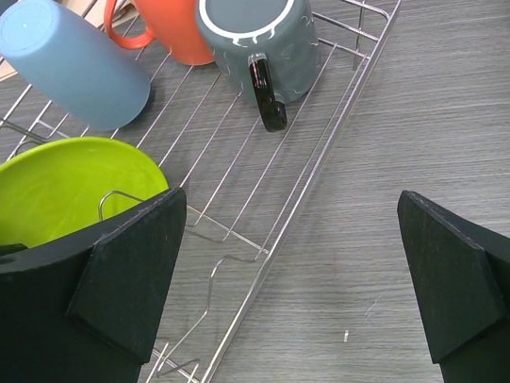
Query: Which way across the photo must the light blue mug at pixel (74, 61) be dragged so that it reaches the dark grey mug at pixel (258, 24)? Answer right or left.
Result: right
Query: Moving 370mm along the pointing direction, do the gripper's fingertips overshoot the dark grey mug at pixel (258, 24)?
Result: yes
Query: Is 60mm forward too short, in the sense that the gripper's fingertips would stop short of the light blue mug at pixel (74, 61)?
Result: yes
